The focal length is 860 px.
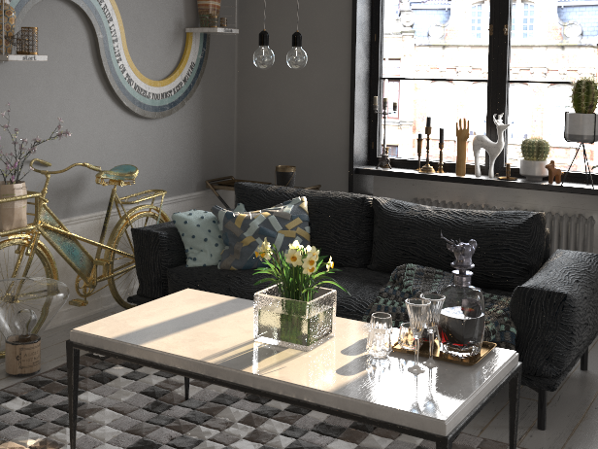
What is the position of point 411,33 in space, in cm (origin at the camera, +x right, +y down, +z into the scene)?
(502, -849, 3786)

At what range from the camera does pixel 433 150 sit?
38.2 m

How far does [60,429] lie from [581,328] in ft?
7.24

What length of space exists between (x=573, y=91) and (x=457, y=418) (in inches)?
119

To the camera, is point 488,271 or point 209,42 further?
point 209,42

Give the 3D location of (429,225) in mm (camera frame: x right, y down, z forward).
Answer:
(654, 3, 4385)

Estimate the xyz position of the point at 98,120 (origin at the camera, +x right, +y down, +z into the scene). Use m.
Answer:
(-1.18, -0.60, 4.97)

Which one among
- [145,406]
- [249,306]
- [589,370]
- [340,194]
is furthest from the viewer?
[340,194]

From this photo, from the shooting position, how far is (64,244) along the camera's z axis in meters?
4.59

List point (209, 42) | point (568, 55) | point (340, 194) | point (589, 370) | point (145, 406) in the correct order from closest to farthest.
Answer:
1. point (145, 406)
2. point (589, 370)
3. point (340, 194)
4. point (209, 42)
5. point (568, 55)

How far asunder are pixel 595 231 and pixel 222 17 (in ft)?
8.83

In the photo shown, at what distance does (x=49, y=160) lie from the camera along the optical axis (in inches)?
184

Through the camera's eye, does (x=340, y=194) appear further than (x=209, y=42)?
No

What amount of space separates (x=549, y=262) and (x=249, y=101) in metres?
2.71

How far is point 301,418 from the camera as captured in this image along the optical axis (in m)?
3.70

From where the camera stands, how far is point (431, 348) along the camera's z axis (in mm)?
2921

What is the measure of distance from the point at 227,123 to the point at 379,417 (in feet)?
12.6

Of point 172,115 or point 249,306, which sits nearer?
point 249,306

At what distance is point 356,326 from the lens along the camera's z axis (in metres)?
3.32

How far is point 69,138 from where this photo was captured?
15.7 feet

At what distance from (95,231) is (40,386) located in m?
1.31

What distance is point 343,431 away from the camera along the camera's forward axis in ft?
11.8

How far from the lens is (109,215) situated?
486 cm
